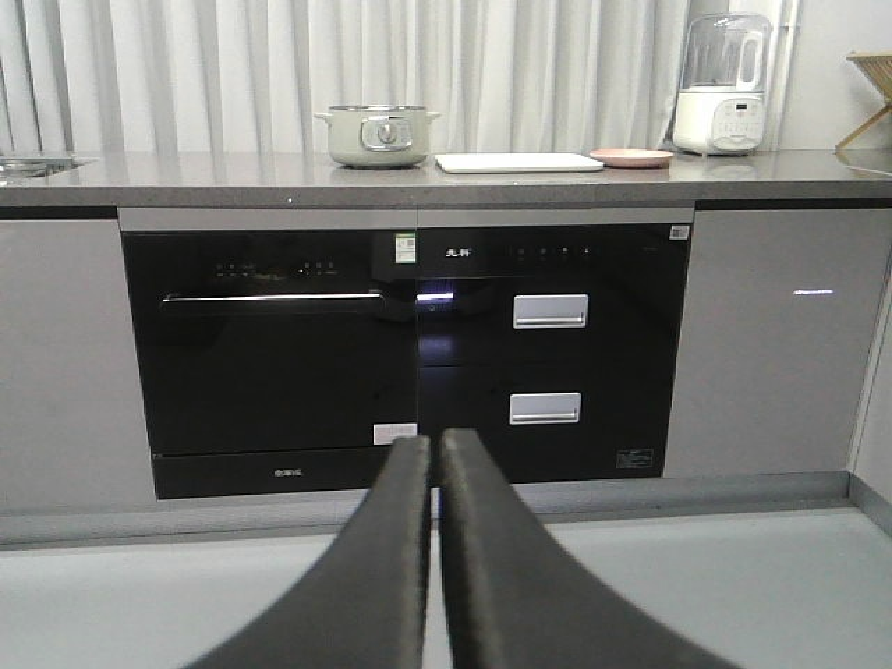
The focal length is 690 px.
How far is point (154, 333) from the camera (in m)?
1.448
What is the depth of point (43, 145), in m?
1.930
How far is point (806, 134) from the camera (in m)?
2.080
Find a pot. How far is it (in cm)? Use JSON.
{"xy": [370, 135], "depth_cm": 156.3}
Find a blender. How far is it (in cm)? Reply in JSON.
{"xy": [719, 110], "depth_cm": 182.4}
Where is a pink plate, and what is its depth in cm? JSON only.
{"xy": [611, 156], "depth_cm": 169.2}
